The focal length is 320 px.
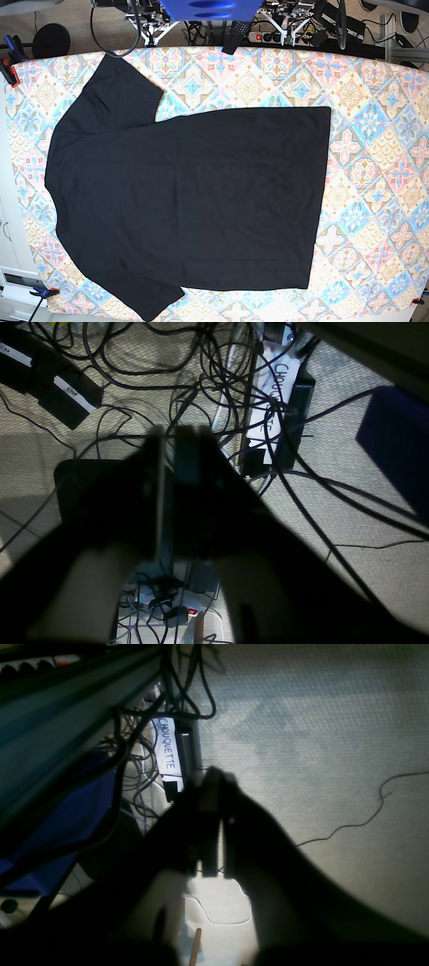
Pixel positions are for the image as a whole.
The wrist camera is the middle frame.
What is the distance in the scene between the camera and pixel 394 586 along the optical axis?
1117 millimetres

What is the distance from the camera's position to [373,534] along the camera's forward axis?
0.969 meters

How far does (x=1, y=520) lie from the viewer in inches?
28.65

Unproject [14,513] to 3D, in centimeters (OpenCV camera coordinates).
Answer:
(-48.2, 7.4, 72.6)

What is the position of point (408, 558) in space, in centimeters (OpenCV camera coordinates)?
(58.1, 22.6, 104.7)

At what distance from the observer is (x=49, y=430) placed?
61.0cm

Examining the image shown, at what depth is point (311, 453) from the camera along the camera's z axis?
77.3 cm

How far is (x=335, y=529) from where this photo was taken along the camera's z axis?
3.126ft

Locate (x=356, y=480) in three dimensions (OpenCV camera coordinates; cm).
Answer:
(34.0, -0.8, 82.1)

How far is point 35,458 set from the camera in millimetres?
646

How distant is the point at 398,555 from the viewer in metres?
1.040

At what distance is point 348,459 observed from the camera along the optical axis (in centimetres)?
78.8
